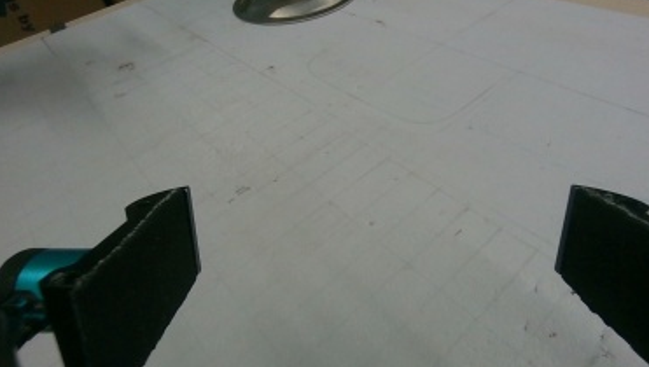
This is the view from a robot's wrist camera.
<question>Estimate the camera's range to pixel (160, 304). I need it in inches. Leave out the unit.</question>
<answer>3.0</answer>
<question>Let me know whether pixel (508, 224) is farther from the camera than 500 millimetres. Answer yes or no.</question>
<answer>no</answer>
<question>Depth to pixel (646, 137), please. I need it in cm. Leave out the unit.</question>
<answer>21.4</answer>
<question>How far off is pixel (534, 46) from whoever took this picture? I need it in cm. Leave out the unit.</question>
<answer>29.7</answer>
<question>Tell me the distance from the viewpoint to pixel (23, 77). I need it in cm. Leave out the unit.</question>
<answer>39.7</answer>
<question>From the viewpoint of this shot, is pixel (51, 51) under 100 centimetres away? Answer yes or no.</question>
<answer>yes</answer>
